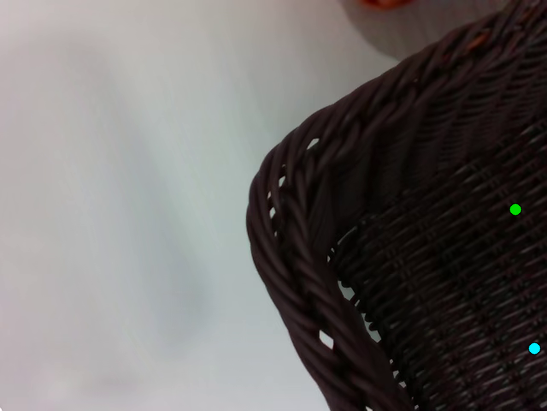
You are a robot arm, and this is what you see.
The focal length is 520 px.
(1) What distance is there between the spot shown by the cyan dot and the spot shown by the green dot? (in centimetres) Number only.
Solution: 6.5
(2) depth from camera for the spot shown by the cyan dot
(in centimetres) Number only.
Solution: 24.1
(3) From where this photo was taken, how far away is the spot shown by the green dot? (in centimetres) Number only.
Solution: 25.1
